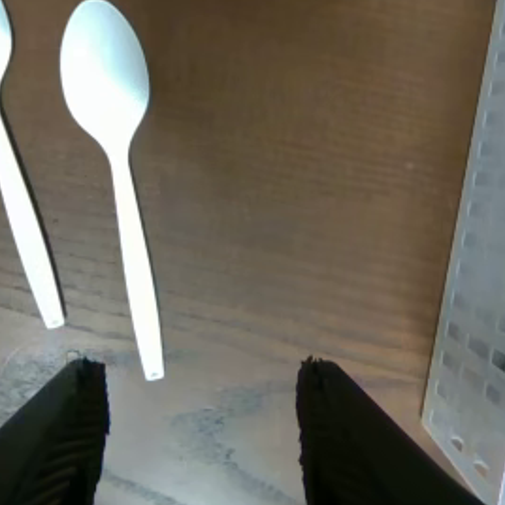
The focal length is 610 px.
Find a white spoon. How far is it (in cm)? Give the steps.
Position in the image: (104, 72)
Opposite edges: (89, 1), (163, 372)
Size in pixels = √((163 − 89)² + (372 − 1)²) = 378 px
Actual size ≈ 16.9 cm
Distance from the camera = focal length × actual size / size in pixels = 610 × 16.9 / 378 = 27.3 cm
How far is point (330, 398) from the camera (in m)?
0.08
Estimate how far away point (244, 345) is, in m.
0.28
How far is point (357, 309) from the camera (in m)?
0.28
